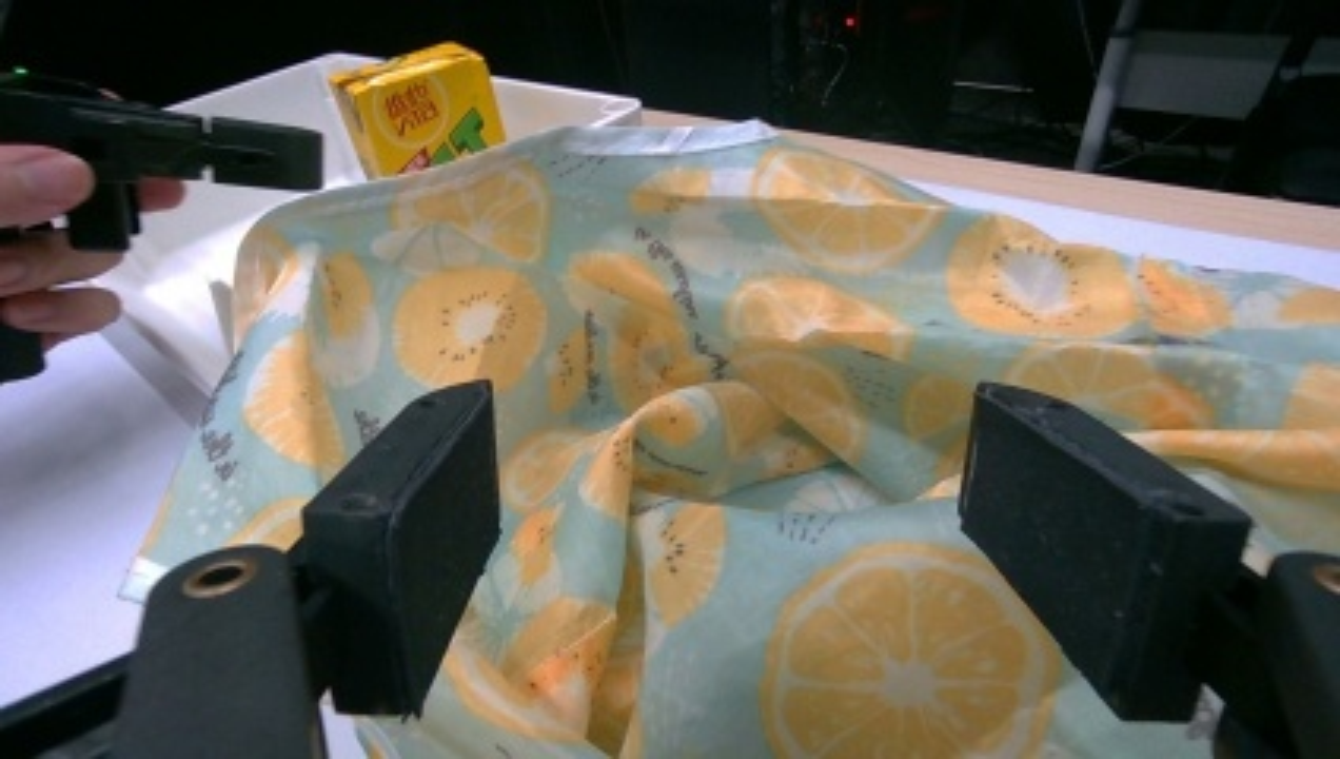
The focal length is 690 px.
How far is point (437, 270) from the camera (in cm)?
19.7
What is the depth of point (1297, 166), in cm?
81.5
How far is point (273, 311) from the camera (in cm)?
16.0
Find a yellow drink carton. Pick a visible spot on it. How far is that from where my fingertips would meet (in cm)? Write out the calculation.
Where the fingertips would meet: at (723, 418), depth ~ 11.2 cm
Yellow drink carton: at (421, 105), depth ~ 33.0 cm
Forward = object depth - fingertip depth = 33.0 - 11.2 = 21.8 cm
Right of the fingertips ~ -12.8 cm
Down from the fingertips ~ -13.8 cm
Total distance = sqrt(forward**2 + right**2 + down**2) = sqrt(21.8**2 + (-12.8)**2 + (-13.8)**2) = 28.8 cm
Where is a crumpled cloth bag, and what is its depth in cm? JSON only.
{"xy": [823, 286], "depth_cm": 19.5}
